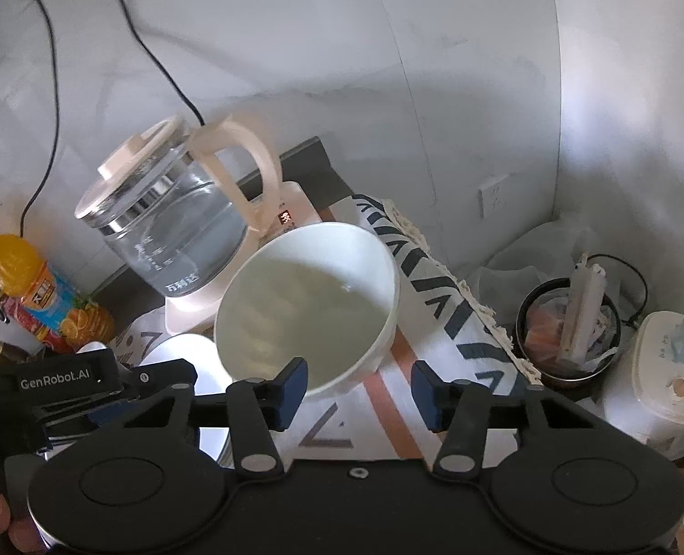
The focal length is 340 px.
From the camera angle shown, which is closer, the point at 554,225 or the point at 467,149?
the point at 467,149

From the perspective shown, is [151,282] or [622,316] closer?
[151,282]

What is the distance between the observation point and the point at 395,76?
0.436 metres

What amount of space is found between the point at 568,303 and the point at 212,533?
0.688m

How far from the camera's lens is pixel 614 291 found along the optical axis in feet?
2.062

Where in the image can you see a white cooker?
(662, 385)

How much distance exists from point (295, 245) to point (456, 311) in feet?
0.485

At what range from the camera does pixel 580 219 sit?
0.698 m

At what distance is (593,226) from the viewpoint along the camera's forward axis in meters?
0.680

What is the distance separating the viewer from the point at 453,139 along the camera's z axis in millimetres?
551

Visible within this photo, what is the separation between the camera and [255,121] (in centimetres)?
28.9

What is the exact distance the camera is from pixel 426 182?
0.594 m

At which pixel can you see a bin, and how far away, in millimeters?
(571, 330), 516 millimeters

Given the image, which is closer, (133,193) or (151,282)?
(133,193)

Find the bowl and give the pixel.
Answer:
(305, 304)

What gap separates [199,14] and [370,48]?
0.236 metres

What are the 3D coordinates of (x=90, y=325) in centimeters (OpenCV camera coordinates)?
(-38.7, 7.0, 41.0)

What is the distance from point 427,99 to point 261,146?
0.324 m

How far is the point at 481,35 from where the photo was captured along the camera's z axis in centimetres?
42.0

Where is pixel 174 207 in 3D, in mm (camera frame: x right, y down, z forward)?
(-152, -64, 276)
